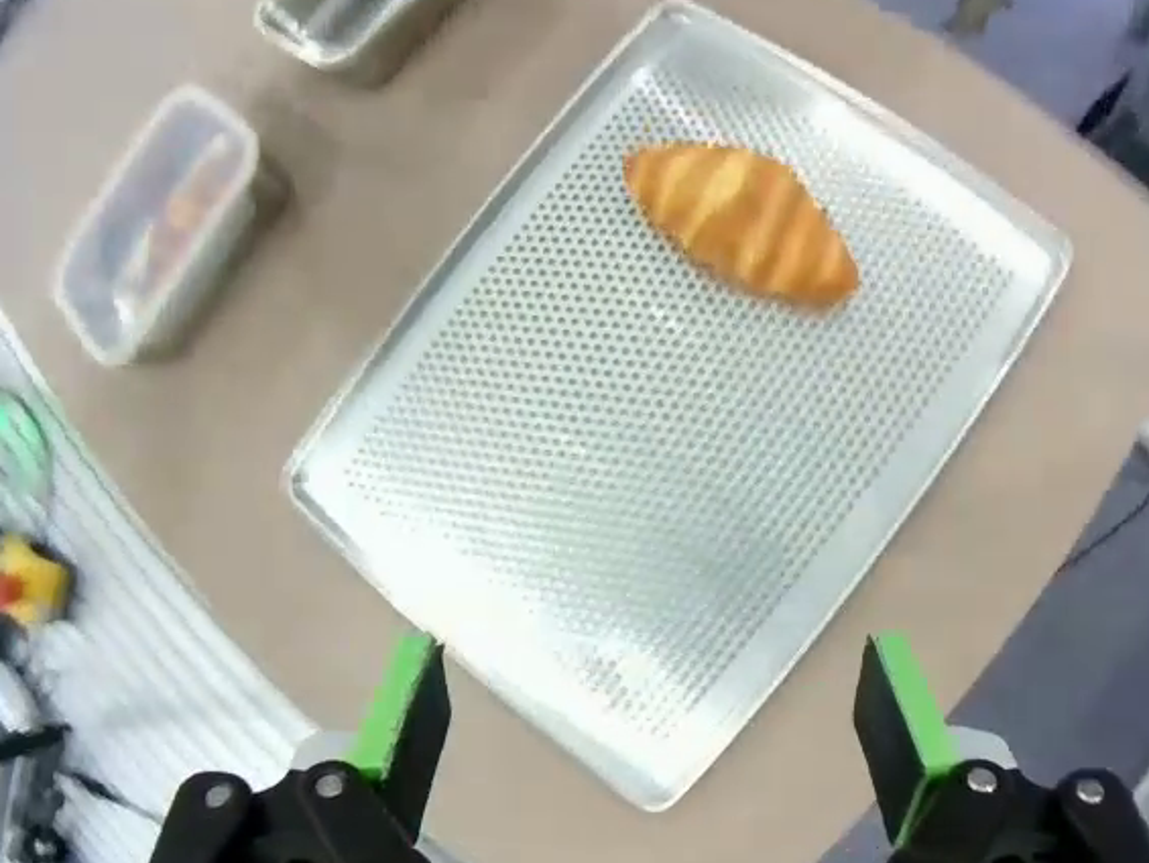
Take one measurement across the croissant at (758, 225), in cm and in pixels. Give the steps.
Actual size ~ 14.5 cm
Opposite edges: (638, 150), (857, 287)
Size in pixels = sqrt((857 - 638)**2 + (287 - 150)**2) = 258 px
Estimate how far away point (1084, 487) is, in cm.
38.7
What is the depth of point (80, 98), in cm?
50.3
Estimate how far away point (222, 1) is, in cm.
49.0
